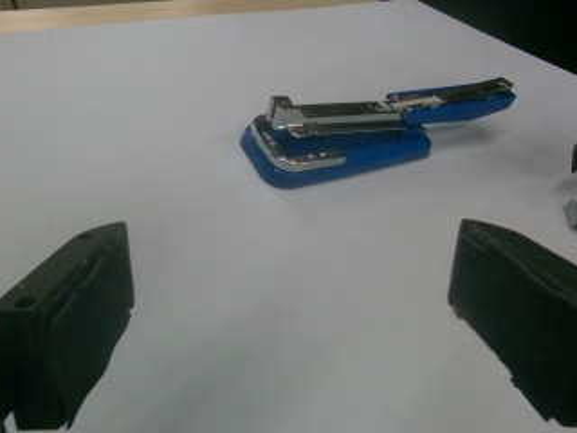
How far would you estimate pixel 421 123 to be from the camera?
0.286m

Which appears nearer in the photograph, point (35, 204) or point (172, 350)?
point (172, 350)

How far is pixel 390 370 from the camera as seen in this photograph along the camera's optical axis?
170mm

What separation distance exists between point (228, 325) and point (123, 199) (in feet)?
0.297

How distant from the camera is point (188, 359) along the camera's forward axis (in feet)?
0.497

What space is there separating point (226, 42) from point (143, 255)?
25.8cm

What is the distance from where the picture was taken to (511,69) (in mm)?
474

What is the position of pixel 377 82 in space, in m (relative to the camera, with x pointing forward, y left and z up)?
(0.371, -0.082, 0.124)

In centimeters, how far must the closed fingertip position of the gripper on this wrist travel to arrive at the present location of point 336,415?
8.0

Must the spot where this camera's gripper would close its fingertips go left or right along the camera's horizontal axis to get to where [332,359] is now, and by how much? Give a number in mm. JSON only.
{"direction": "right", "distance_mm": 19}

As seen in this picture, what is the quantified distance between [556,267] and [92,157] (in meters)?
0.221

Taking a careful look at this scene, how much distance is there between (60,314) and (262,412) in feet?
0.343

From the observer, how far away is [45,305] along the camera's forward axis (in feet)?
0.194

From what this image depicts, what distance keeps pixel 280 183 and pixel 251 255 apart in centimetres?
5.6

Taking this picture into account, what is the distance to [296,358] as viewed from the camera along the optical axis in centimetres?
16.3

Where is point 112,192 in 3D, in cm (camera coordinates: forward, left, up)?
(20.3, 9.5, 1.3)

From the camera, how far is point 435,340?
7.33 inches

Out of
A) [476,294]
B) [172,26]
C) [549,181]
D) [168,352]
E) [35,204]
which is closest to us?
[476,294]

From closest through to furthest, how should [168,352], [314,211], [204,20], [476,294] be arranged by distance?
[476,294] < [168,352] < [314,211] < [204,20]

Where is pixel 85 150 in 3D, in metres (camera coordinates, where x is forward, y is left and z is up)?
(0.220, 0.120, 0.039)

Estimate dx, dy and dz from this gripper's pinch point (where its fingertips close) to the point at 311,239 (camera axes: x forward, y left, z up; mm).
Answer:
(99, -13, -5)

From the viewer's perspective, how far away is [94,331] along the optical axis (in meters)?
0.073

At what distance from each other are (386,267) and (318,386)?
7.8 cm

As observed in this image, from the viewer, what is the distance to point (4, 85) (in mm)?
245

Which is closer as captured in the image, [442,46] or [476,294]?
[476,294]

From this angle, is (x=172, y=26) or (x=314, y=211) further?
(x=172, y=26)

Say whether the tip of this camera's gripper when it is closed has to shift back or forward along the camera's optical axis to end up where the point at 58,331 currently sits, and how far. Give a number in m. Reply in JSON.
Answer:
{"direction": "back", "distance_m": 0.053}
